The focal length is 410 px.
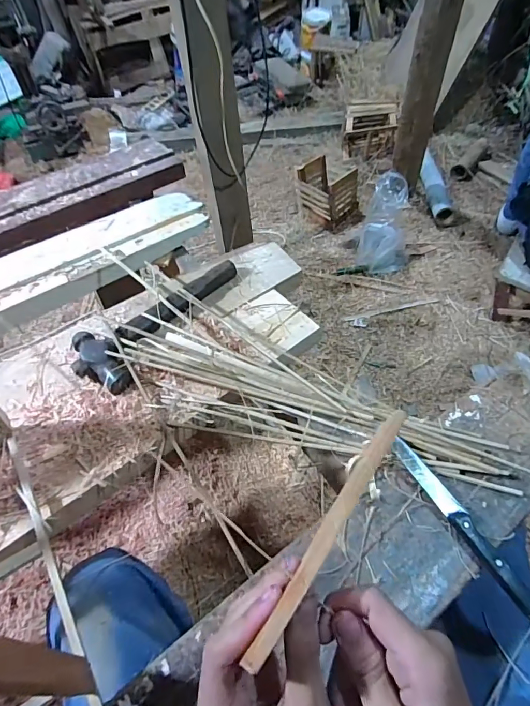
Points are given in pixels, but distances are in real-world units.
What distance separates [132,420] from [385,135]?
6.774 feet

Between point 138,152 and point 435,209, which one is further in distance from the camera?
point 435,209

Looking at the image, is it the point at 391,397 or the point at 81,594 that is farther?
the point at 391,397

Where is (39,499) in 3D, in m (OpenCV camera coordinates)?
(-0.245, 0.160, 0.463)

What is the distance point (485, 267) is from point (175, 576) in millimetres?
1389

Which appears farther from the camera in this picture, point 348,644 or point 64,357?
point 64,357

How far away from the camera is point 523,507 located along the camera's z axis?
41.5 centimetres

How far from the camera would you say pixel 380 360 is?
1204mm

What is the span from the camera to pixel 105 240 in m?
0.749

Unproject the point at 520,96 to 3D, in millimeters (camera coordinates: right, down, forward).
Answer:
(1295, -1298, 1995)

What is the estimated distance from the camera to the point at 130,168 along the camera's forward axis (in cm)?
88.4

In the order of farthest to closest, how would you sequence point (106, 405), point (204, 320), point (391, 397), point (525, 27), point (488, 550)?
1. point (525, 27)
2. point (391, 397)
3. point (204, 320)
4. point (106, 405)
5. point (488, 550)

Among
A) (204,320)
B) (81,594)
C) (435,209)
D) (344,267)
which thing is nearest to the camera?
(81,594)

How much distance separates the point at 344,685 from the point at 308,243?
1501 millimetres

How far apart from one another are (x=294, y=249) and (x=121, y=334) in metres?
1.098

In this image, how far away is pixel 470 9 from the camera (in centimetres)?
191.6

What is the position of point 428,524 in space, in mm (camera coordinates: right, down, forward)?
(166, 174, 412)

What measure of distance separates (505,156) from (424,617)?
89.73 inches

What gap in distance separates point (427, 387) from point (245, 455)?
1.814 feet

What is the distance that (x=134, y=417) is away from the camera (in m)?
0.519

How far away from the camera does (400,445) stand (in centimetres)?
45.1

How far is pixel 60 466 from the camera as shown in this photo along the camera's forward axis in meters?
0.489

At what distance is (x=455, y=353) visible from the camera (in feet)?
4.012
